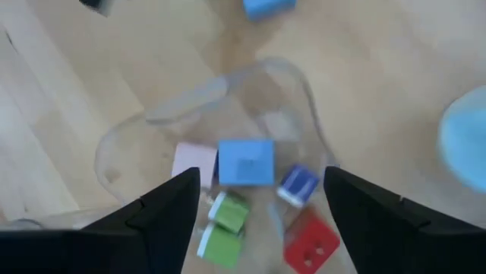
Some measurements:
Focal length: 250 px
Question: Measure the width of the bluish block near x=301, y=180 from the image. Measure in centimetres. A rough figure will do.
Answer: 3

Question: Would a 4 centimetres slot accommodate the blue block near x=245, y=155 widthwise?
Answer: No

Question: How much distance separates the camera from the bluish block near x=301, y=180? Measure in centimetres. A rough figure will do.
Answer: 23

